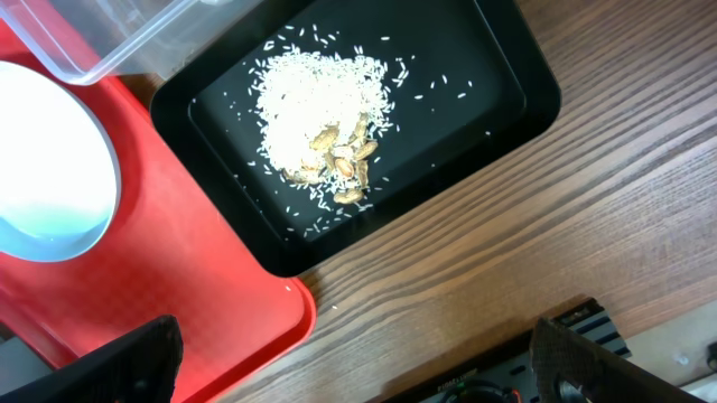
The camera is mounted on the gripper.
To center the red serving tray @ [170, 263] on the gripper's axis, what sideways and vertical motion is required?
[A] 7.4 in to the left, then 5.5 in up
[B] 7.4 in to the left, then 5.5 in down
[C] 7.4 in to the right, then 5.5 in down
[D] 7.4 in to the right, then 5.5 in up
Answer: B
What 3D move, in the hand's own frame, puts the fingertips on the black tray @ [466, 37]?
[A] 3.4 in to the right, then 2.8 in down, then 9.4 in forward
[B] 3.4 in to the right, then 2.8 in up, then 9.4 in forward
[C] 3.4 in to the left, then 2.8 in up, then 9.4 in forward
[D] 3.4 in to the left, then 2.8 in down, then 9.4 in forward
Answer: B
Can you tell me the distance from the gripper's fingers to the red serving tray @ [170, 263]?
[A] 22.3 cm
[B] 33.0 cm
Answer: B
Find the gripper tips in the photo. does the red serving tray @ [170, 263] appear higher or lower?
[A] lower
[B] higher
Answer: B
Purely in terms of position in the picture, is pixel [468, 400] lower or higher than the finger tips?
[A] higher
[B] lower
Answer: B
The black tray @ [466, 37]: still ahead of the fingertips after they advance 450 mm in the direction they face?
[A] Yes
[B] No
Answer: B
